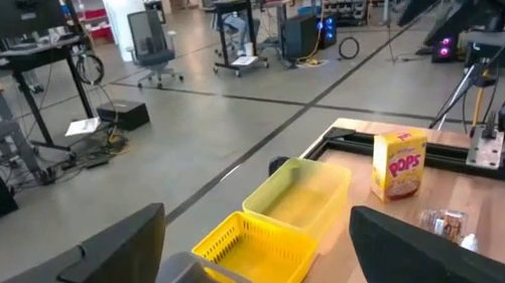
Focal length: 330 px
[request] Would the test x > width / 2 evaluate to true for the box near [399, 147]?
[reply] yes
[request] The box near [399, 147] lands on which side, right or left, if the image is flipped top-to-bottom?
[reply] right
